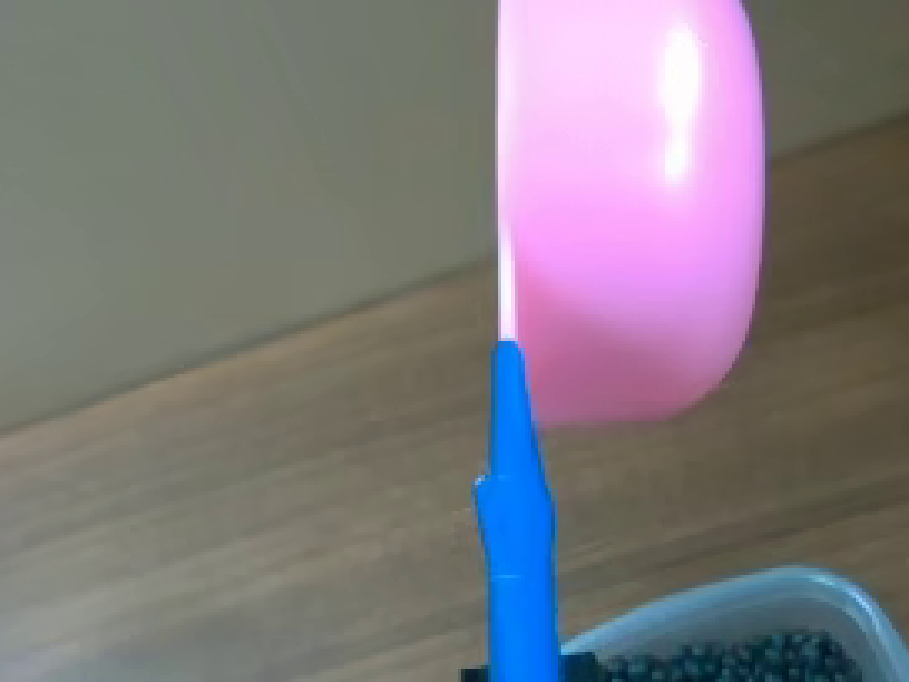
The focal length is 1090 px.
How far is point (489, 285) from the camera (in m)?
0.68
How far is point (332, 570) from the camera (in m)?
0.59
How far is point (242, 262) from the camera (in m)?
0.64
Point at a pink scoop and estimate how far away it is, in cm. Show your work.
Pixel: (629, 61)
Endpoints: (499, 170), (763, 170)
Span in the image = 763 - 499 = 264 px
True span ~ 3.4 cm
Distance = focal length * true span / span in the image = 1090 * 3.4 / 264 = 14.0 cm
